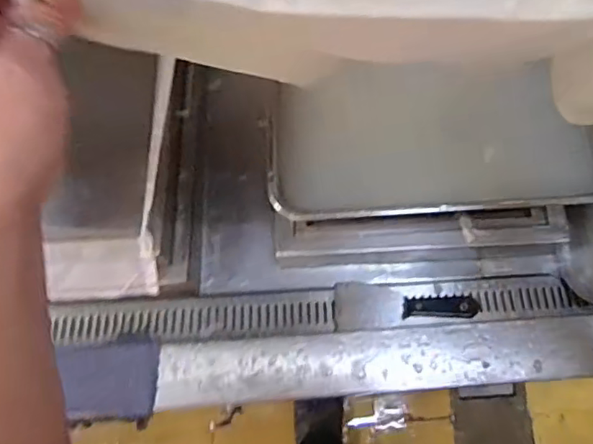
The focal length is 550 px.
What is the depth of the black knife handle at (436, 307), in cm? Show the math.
Endpoints: (402, 308), (481, 306)
Actual span ≈ 11.5 cm
Span in the image = √((481 − 402)² + (308 − 306)²) = 79 px
Distance from the camera = focal length × actual span / span in the image = 550 × 11.5 / 79 = 80.1 cm
